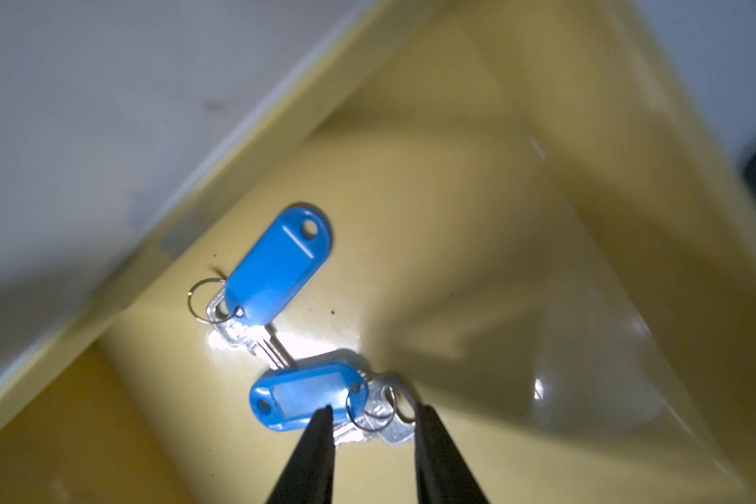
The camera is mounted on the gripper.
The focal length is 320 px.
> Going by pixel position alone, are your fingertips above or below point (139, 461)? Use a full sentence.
In the image, the fingertips are above point (139, 461).
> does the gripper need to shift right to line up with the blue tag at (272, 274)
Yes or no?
no
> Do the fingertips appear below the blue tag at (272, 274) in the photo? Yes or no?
Yes.
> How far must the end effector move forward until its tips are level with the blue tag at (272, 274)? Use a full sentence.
Along the gripper's pointing direction, the blue tag at (272, 274) lies ahead of the fingertips by 3.9 cm.
